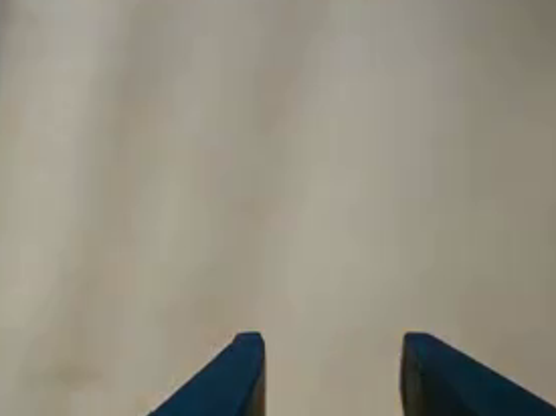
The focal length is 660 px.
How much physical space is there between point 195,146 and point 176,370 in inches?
5.78

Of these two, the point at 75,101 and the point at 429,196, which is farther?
the point at 75,101

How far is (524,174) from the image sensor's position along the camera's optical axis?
406mm

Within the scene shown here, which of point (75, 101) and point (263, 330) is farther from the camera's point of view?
point (75, 101)

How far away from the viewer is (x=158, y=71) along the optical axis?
45.2 cm

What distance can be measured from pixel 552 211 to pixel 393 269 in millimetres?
103

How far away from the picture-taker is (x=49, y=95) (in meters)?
0.459

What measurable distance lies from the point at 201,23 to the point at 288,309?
0.673 ft

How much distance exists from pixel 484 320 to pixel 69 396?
264 millimetres

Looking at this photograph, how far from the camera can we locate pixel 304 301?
1.334 ft

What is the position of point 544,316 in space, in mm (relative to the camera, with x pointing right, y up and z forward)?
(158, -65, 387)

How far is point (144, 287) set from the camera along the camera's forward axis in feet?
1.383

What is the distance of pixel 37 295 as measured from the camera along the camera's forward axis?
16.93 inches

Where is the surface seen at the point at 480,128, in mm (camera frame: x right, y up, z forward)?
(127, 50, 416)

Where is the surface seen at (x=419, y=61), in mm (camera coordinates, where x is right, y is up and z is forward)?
(91, 94, 430)

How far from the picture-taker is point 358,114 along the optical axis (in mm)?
428

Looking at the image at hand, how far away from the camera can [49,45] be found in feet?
1.533

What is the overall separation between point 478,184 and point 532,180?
3.3 cm

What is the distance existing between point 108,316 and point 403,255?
0.193 m

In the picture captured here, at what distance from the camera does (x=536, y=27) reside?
0.425m
